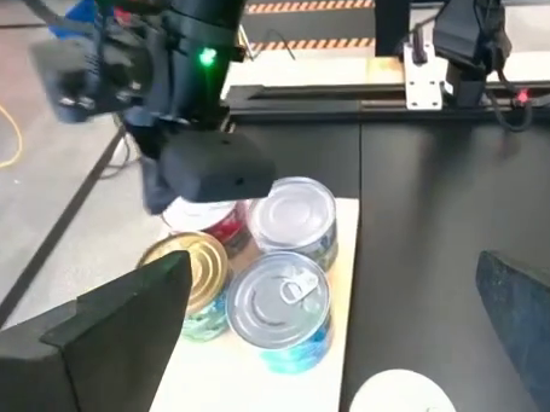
Give the depth of the silver lid at 189,216 relative to the camera. (Unit: centimetres)
38.7
How big is the sideways gap from the hand to the gold lid at 204,249, and which way, in centimetres? Positive means right.
-9.8
Is the target, the silver lid at 189,216, left or right of where the fingers are?
left
The tin at 279,319, left or right of the fingertips, and how much, in centimetres? Count right as positive.
-2.7
